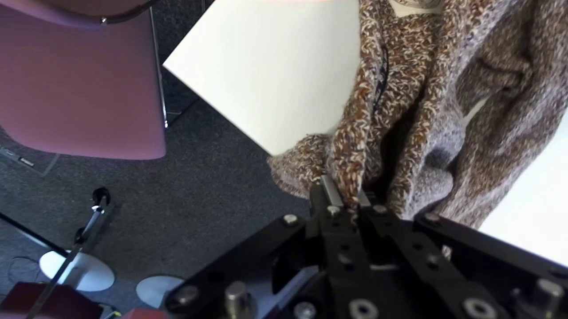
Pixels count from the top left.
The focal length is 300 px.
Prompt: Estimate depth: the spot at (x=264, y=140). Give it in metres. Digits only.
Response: 0.480

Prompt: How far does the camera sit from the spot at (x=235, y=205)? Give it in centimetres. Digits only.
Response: 160.2

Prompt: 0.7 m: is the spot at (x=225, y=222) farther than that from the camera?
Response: Yes

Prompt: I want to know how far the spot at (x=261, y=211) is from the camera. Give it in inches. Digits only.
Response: 63.8

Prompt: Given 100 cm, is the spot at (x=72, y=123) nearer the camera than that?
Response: Yes

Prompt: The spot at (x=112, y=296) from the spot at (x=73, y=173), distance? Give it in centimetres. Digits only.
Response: 113.4

